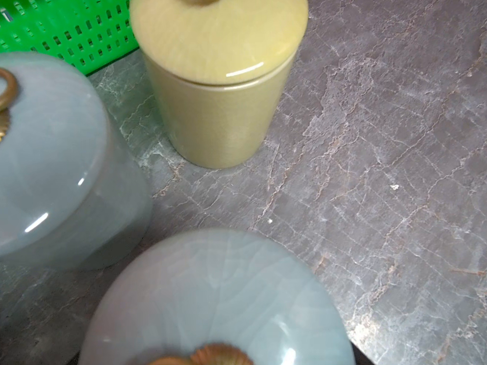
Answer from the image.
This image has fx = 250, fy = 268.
Reaching the pale blue canister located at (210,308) means the fingers travel 0.2 centimetres left, 3.5 centimetres up and 1.5 centimetres back.
